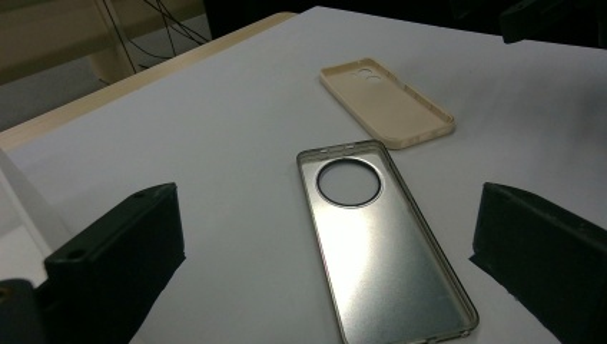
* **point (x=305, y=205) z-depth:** 10 inches
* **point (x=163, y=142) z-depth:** 13 inches
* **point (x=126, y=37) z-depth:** 60 inches
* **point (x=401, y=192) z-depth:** 10 inches
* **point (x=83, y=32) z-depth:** 55 inches
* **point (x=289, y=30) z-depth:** 21 inches
